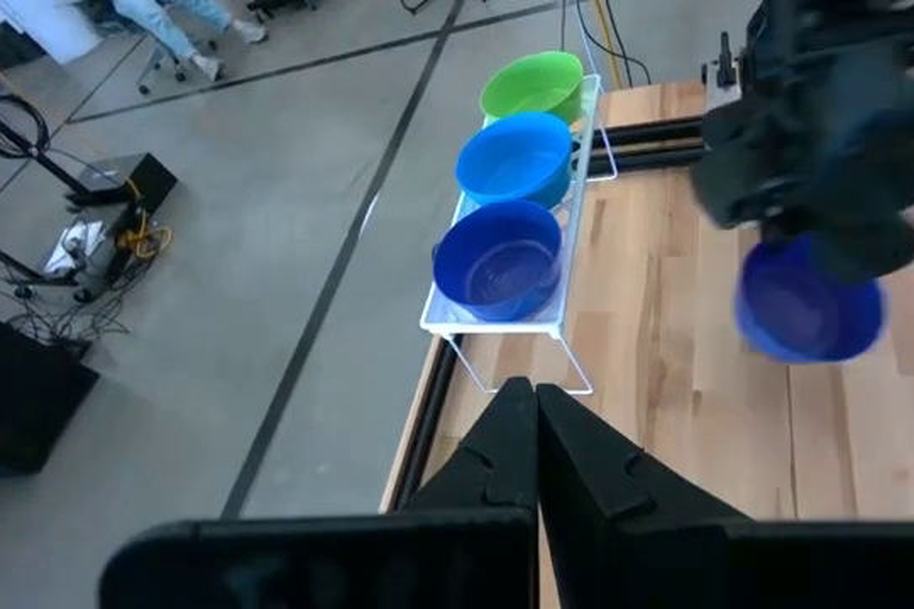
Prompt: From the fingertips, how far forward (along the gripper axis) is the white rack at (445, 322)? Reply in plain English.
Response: Moving straight along its axis, the tool tip reaches the level of the white rack at (445, 322) after 0.369 meters.

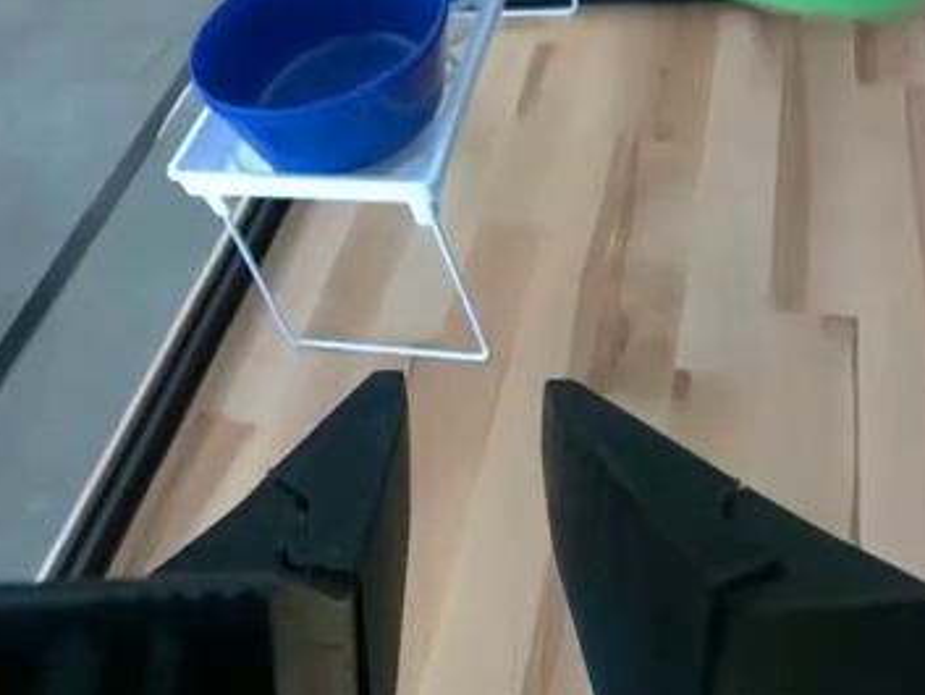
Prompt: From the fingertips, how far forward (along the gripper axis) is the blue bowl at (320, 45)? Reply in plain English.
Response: Moving straight along its axis, the tool tip reaches the level of the blue bowl at (320, 45) after 0.348 meters.

